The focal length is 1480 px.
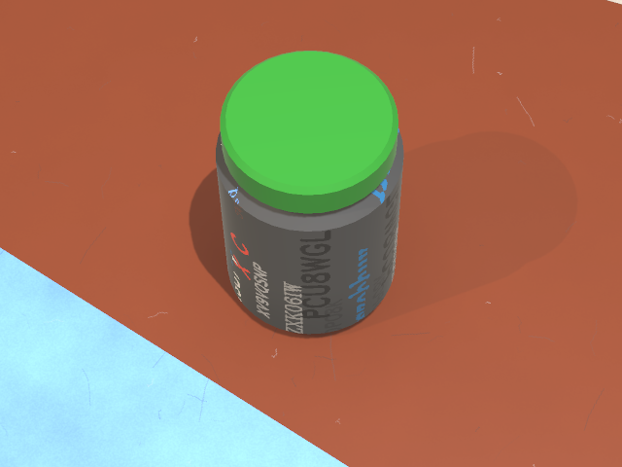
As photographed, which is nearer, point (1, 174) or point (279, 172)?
point (279, 172)

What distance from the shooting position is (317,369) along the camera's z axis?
0.551 metres

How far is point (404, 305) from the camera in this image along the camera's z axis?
56.5 centimetres

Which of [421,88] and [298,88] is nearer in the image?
[298,88]

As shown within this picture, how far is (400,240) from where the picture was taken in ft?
1.905

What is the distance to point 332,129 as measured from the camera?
1.602ft

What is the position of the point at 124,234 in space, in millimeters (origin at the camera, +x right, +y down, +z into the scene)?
(-73, 1, 583)

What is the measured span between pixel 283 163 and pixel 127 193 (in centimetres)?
13.0

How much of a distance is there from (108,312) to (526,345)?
159 millimetres

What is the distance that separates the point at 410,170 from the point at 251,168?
0.132 metres

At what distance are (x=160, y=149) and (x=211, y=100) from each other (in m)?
0.032

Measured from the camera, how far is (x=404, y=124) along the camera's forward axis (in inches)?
24.04

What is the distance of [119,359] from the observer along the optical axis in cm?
55.4

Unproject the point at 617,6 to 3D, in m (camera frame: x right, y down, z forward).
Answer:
(0.133, -0.099, 0.643)

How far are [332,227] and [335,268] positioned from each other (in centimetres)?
2.6

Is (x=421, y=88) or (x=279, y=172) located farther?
(x=421, y=88)

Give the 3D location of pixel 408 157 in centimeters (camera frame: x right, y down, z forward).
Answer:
(4.0, -3.1, 60.2)

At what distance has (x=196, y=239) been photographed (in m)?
0.582

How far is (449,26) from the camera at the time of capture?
25.11 inches

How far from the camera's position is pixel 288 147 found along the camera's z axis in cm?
48.5

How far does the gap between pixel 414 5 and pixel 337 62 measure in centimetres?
15.1
